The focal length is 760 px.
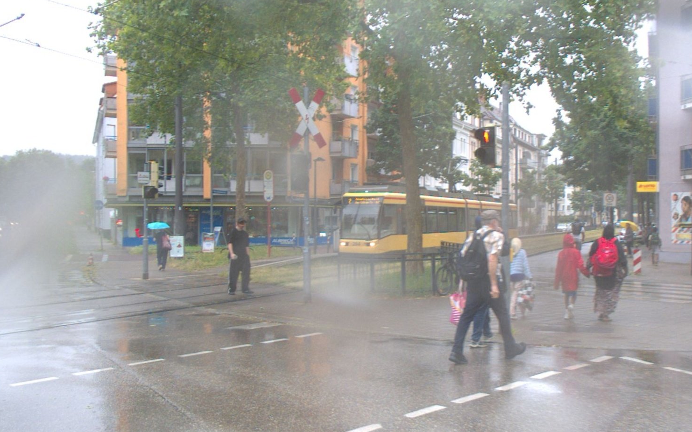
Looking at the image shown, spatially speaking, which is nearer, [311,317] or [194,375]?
[194,375]

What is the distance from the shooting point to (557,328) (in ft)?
39.1

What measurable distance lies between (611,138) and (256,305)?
850cm

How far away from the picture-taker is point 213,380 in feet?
26.7

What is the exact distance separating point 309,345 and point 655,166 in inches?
216

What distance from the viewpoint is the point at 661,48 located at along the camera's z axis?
10500 mm

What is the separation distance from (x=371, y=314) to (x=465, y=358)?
5.76 meters

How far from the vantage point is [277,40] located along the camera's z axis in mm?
16336

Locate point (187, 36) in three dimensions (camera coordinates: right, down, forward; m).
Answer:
(-3.52, -3.79, 17.10)

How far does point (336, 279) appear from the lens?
23.2 metres

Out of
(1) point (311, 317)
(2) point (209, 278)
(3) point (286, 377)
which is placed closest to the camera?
(3) point (286, 377)

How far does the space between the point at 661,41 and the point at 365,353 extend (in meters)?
5.89

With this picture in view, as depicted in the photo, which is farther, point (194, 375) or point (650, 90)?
point (650, 90)

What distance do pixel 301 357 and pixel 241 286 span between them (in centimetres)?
969

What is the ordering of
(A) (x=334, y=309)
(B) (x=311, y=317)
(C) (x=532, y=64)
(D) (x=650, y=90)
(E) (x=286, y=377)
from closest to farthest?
(E) (x=286, y=377), (D) (x=650, y=90), (B) (x=311, y=317), (A) (x=334, y=309), (C) (x=532, y=64)

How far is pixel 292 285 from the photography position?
21.2 m

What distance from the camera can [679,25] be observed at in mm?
10385

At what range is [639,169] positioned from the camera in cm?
1078

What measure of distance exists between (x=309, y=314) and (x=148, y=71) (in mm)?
20734

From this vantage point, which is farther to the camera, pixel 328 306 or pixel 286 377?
pixel 328 306

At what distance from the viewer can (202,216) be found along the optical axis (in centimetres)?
4811

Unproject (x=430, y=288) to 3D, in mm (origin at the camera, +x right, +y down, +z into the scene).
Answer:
(1988, 1627, 17723)

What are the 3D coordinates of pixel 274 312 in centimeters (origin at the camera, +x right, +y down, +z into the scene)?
(-135, 175, 1448)
